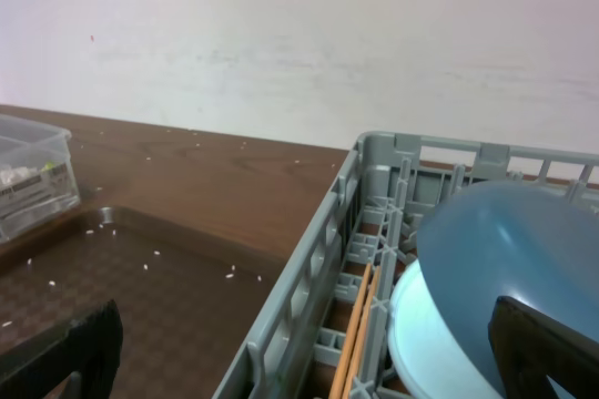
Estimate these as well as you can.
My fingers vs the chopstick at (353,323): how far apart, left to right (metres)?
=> 0.036 metres to the right
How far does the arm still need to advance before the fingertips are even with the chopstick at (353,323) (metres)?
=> 0.148 metres
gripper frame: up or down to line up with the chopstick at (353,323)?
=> down
